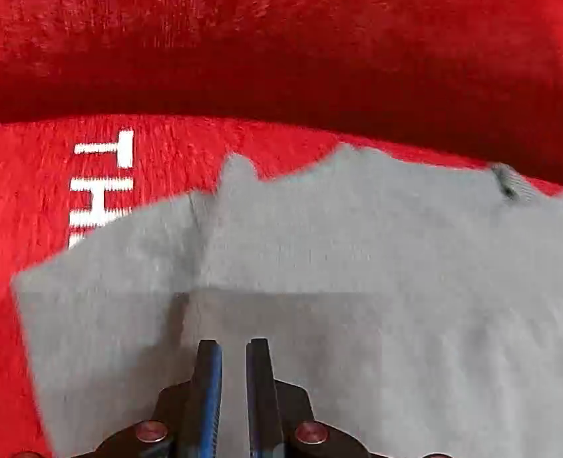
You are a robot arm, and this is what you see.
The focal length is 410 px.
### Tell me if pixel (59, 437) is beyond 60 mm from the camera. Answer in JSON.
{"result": true}

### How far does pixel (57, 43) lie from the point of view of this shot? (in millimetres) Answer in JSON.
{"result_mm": 150}

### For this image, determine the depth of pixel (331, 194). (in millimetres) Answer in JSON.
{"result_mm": 224}

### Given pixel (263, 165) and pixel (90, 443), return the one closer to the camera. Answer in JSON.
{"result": "pixel (90, 443)"}

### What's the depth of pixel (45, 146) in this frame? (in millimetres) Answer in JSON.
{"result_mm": 200}

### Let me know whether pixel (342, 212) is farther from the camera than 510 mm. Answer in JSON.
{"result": false}

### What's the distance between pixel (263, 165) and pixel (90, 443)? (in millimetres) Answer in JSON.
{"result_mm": 167}

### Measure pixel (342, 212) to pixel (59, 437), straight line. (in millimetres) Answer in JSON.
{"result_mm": 176}

